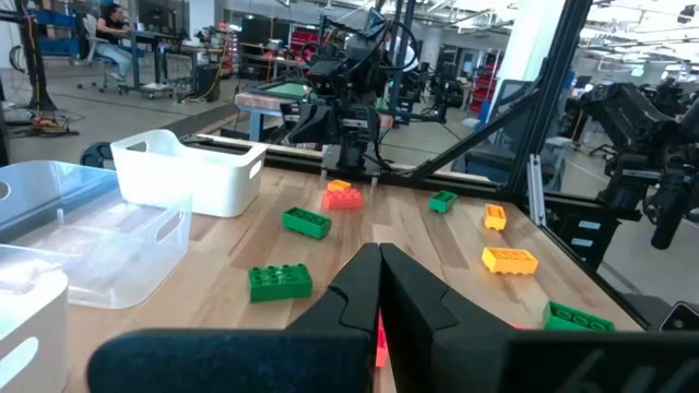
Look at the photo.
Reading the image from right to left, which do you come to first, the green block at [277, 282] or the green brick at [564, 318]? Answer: The green brick.
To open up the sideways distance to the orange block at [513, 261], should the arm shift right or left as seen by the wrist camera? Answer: Left.
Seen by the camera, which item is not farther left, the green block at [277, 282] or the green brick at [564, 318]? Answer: The green brick.
